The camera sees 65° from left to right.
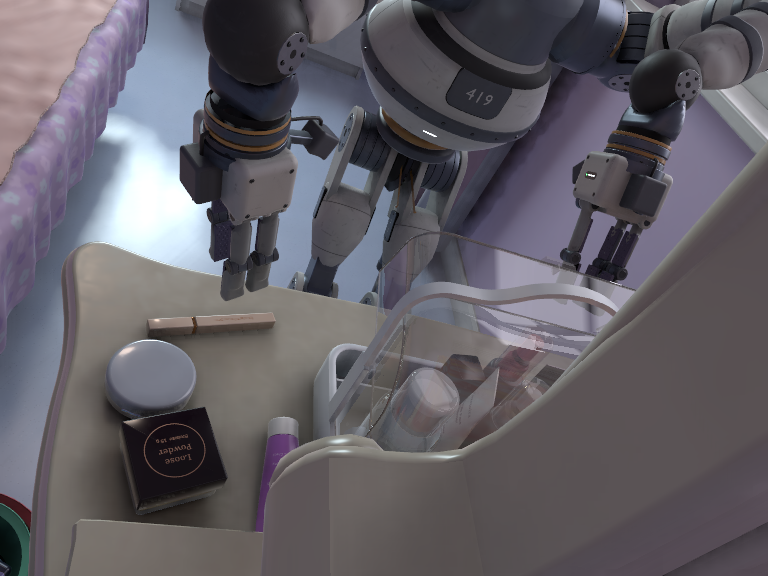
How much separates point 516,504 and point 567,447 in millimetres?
13

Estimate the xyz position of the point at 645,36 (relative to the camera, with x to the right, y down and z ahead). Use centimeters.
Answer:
(38.8, -37.3, 89.2)

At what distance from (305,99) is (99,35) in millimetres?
1179

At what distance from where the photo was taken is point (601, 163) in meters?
0.619

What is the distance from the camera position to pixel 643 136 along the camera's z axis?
1.985 feet

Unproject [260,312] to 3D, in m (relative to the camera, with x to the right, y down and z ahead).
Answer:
(-0.136, 0.027, 0.664)

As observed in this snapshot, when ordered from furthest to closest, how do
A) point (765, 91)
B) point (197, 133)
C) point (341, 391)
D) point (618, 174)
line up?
point (765, 91) → point (618, 174) → point (341, 391) → point (197, 133)

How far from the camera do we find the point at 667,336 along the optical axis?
0.075 meters

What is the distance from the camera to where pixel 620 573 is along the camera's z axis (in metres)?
0.077

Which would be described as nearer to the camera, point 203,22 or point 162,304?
point 203,22

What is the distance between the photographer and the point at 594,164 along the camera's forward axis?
2.066 feet

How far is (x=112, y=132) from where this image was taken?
1.924 meters

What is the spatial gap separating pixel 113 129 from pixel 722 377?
2.143 meters

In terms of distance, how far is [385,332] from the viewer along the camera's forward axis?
469 mm

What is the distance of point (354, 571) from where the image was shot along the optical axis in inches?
3.43

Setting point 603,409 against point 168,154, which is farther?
point 168,154

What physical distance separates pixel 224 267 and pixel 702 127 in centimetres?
110.9

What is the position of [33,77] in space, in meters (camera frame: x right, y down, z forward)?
(-0.745, -0.447, 1.278)

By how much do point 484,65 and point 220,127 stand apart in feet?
1.837

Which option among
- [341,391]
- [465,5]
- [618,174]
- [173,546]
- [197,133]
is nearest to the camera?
[173,546]

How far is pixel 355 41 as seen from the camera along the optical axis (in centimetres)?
279.0

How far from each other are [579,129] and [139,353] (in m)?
1.414

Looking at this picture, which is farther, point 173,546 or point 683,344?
point 173,546
